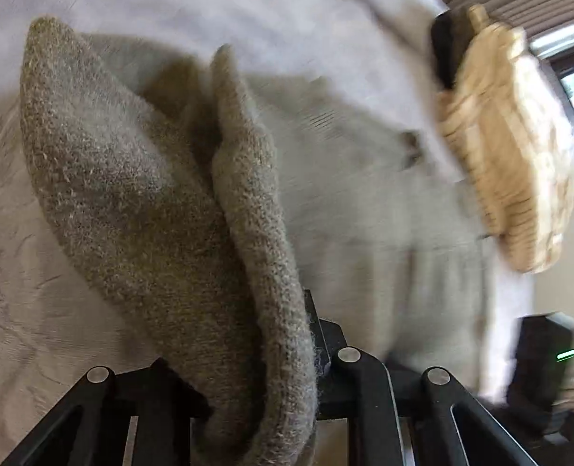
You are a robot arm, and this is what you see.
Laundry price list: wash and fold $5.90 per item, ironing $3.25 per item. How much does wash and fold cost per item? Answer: $5.90
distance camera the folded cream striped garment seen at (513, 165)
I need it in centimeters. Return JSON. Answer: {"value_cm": 34.9}
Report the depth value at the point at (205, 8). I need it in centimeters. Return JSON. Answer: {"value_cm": 17.3}
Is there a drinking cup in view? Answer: No, there isn't.
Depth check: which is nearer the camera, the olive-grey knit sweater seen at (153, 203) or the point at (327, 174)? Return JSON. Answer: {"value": "olive-grey knit sweater seen at (153, 203)"}
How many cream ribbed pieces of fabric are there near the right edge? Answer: One
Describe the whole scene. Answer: A black gripper is at the bottom of the photo, with a bunched piece of olive-grey knit fabric rising up close to the camera. Behind it, more grey-green fabric and a cream ribbed piece lie on a pale, faintly patterned cloth surface.
